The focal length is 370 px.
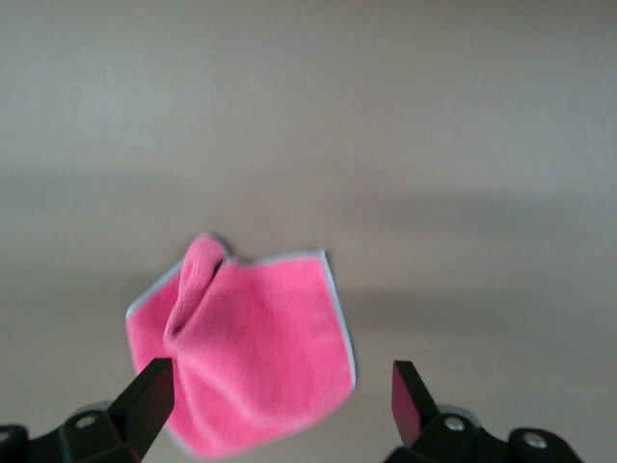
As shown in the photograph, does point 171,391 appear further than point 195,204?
No

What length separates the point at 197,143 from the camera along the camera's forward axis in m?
0.28

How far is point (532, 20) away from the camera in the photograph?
260mm

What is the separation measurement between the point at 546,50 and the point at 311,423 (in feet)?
1.15

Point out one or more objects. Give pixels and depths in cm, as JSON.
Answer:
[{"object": "towel", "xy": [251, 347], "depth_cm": 27.4}]

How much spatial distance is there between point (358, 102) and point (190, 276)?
0.18m

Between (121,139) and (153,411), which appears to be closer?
(153,411)

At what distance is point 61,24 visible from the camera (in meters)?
0.26

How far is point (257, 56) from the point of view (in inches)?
10.48

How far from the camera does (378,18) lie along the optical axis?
261mm

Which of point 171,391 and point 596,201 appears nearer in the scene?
point 171,391

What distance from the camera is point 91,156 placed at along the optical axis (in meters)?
0.28

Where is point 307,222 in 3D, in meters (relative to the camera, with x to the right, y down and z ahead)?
(-0.003, -0.008, 0.292)

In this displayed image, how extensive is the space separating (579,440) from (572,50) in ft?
1.07

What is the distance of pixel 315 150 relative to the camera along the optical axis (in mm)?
280

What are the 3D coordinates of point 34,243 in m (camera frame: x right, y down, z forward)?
(-0.221, 0.008, 0.296)

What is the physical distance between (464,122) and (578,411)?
271 millimetres

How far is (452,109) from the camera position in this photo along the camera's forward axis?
27.3cm
